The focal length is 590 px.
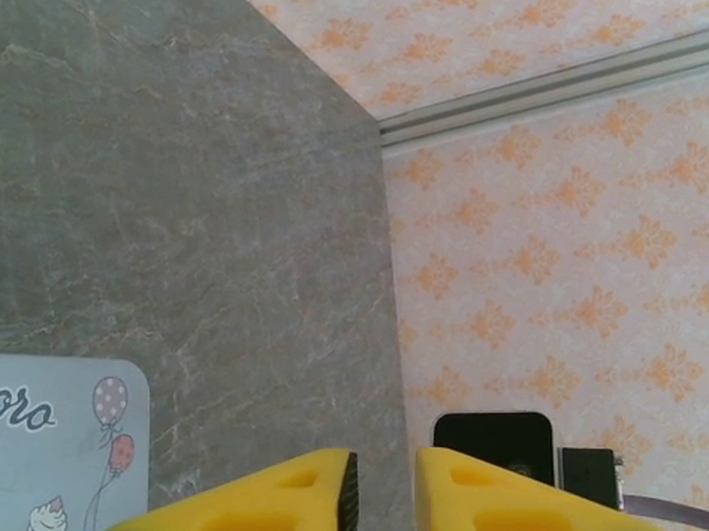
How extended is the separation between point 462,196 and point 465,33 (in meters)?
0.21

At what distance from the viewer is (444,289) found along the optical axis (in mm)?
731

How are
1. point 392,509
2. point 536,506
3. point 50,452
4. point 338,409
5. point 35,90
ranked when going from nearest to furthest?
point 536,506 < point 50,452 < point 35,90 < point 338,409 < point 392,509

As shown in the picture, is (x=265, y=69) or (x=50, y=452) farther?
(x=265, y=69)

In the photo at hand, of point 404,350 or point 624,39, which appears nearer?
point 624,39

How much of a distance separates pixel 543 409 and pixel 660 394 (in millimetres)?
123

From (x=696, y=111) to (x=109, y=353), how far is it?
0.64 meters

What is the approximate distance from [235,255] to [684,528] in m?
0.52

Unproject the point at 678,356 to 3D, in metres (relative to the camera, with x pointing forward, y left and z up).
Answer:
(0.605, -0.341, -0.096)

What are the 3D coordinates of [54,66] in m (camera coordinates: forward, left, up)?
(0.307, 0.155, 0.103)

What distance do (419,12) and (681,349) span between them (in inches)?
17.22

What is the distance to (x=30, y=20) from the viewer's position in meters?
0.30

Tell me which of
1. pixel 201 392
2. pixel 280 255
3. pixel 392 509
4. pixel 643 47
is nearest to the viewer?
pixel 201 392

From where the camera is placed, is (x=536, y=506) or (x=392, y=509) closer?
(x=536, y=506)

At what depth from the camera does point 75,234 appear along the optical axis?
0.994 feet

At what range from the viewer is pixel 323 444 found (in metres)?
0.49

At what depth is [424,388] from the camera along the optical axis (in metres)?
0.72

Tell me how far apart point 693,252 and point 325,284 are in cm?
39.7

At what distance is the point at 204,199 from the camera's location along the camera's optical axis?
0.40 m

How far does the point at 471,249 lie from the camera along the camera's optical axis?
724mm

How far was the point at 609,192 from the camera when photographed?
25.98 inches

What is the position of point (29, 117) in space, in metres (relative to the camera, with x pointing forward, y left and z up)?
(0.289, 0.158, 0.072)

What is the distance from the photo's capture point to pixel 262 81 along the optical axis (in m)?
0.50
